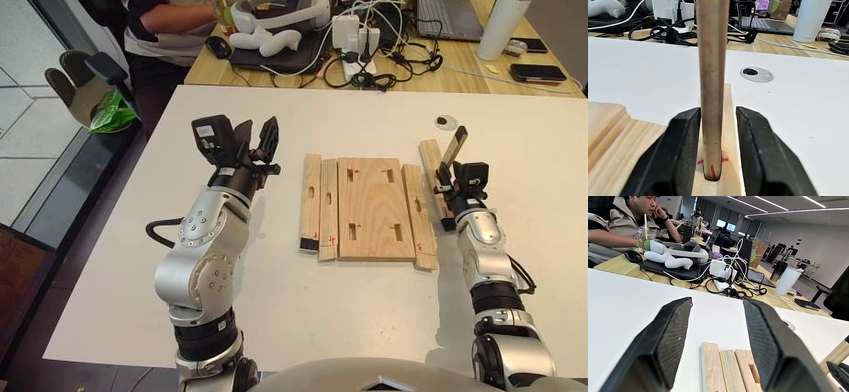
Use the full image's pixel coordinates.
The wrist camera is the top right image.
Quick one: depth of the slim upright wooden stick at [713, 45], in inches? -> 2.5
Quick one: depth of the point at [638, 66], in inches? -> 10.5
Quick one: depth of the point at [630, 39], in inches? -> 16.1
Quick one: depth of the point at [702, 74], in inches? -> 2.7
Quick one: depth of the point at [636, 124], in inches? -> 5.0
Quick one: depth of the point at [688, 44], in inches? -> 15.2
